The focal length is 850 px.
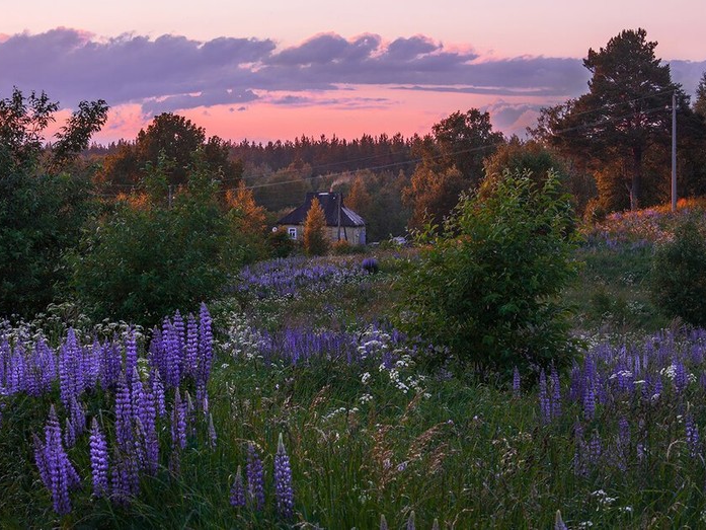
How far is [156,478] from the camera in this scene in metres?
4.60

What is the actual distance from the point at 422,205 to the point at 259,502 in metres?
57.3

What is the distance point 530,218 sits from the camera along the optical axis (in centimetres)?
930

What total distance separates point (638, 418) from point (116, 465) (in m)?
3.48

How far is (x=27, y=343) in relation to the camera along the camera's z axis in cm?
786

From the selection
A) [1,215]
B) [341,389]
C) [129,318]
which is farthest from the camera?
[1,215]

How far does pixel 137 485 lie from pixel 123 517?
0.63ft

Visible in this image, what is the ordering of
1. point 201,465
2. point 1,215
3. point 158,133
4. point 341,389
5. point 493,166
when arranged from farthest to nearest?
1. point 158,133
2. point 493,166
3. point 1,215
4. point 341,389
5. point 201,465

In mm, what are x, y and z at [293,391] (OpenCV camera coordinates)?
(-538, 1140, 7670)

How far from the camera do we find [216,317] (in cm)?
1195

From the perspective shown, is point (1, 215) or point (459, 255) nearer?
point (459, 255)

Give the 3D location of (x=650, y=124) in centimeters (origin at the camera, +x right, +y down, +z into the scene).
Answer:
(1844, -872, 5299)

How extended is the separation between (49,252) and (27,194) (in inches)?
51.7

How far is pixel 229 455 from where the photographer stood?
4.91m

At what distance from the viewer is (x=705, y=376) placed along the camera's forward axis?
7.95 metres

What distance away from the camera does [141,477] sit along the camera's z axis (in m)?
4.64

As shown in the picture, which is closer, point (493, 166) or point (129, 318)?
point (129, 318)

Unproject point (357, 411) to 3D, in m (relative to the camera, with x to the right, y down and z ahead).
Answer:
(0.03, 1.05, 6.09)

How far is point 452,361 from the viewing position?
958 cm

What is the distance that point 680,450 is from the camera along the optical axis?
5450 millimetres

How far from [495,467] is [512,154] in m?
45.0

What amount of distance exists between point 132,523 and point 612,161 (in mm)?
56592

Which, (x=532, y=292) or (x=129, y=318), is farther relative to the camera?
(x=129, y=318)
